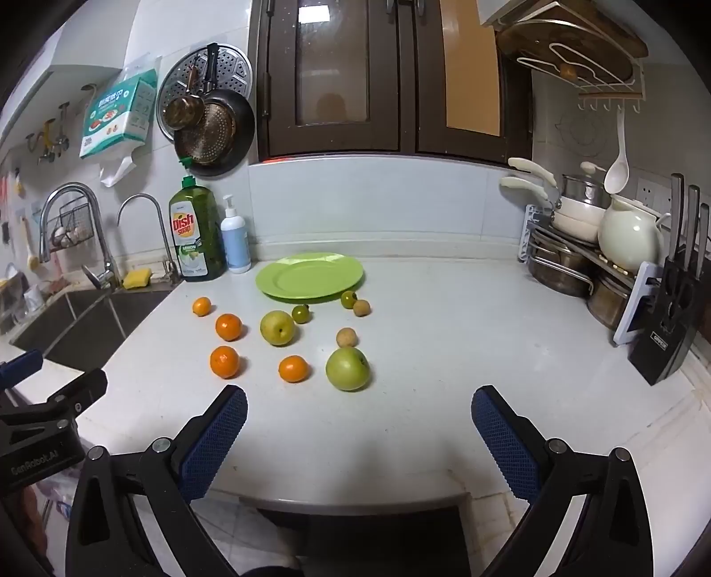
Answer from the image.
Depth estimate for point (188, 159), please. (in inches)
I'd say 18.2 inches.
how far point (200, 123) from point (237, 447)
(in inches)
Straight line: 26.0 inches.
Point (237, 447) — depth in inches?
The depth is 9.2 inches.
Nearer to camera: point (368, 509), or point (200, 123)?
Pretty sure it's point (368, 509).
